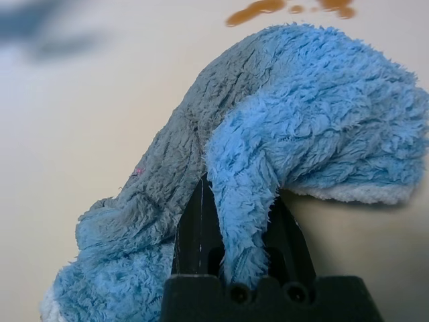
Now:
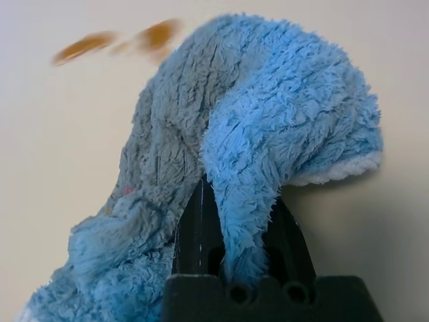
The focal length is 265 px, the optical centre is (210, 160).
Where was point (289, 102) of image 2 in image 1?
moved
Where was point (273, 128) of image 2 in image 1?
moved
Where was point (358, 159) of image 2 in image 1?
moved
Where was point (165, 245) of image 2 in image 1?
moved
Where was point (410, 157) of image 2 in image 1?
out of view
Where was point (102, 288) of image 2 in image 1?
moved
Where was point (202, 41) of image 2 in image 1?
moved
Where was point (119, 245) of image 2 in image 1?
moved
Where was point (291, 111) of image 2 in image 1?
moved
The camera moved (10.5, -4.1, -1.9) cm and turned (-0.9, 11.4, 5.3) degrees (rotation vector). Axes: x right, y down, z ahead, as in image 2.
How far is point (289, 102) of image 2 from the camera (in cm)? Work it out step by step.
Match in image 1: it moved, so can't triangulate
Depth ≈ 9.1 cm
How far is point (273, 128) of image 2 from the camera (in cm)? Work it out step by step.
Match in image 1: it moved, so can't triangulate
Depth ≈ 8.9 cm
